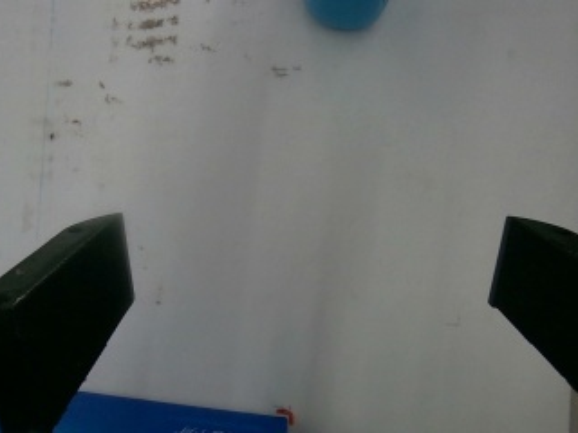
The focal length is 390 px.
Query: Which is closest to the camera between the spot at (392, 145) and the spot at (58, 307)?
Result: spot at (58, 307)
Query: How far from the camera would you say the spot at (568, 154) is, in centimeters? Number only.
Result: 21.2
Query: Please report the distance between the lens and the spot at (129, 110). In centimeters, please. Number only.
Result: 22.0
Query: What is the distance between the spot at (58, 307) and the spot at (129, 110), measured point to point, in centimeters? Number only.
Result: 18.1
